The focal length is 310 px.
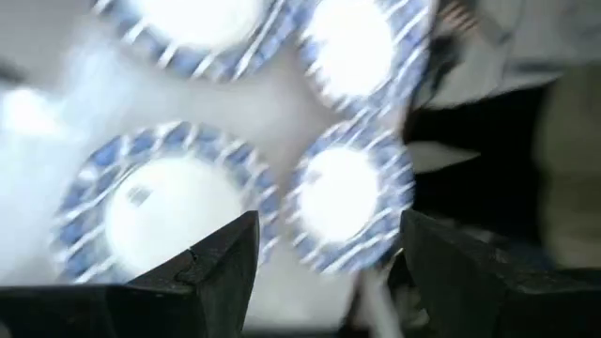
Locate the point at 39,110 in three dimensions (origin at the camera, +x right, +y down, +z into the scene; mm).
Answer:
(-228, -54, 261)

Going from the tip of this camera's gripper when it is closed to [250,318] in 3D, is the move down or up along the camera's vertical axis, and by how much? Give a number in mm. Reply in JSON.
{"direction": "down", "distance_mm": 173}

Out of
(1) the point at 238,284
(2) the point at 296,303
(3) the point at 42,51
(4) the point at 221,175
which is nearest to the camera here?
(1) the point at 238,284

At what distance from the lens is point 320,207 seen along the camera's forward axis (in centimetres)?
42.3

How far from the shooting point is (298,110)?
385mm

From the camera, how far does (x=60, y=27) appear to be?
25.9cm

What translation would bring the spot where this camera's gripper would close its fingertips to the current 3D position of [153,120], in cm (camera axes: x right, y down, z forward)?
(-16.2, -7.1, 19.7)

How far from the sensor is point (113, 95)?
28.6 cm

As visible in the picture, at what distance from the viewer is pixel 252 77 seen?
1.147ft

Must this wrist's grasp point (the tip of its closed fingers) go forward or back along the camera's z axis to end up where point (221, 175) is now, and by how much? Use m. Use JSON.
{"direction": "forward", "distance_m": 0.241}

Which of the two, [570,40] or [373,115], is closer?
[373,115]

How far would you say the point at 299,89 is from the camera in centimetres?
38.1

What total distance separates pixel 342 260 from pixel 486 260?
1.313ft

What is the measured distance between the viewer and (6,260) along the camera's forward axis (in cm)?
26.6

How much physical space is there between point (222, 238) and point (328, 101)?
341mm

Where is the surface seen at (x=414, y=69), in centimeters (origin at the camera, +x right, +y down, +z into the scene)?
(16.0, -14.7, 43.5)

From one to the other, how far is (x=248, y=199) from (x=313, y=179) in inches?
3.63

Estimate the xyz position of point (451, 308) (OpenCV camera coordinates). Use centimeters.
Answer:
(3.8, 3.5, 7.7)

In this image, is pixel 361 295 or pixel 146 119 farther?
pixel 361 295

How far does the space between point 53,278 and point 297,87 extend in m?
0.322

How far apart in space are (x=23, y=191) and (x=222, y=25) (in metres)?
0.242

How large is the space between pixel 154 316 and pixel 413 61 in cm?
46.1

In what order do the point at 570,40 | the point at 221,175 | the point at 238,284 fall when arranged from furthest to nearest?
the point at 570,40 → the point at 221,175 → the point at 238,284

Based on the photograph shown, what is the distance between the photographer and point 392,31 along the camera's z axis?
405 mm

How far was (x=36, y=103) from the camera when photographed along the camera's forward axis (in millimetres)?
259

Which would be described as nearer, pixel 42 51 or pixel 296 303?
pixel 42 51

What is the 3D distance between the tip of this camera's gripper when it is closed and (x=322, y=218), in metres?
0.322
